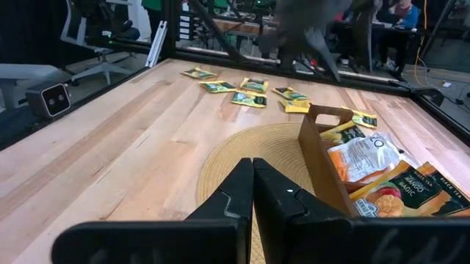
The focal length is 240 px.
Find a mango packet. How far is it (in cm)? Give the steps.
Location: (252, 99)
Endpoints: (233, 96), (266, 101)
Apparent span = sqrt((266 - 233)^2 + (101 - 96)^2) = 33 px
True span ≈ 7.5 cm
Distance from the camera = focal length * true span / apparent span = 240 * 7.5 / 33 = 54.5 cm
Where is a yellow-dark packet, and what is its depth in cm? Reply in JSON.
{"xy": [346, 131], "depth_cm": 32.8}
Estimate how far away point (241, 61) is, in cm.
71.9
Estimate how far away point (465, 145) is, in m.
0.446
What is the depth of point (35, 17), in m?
2.269
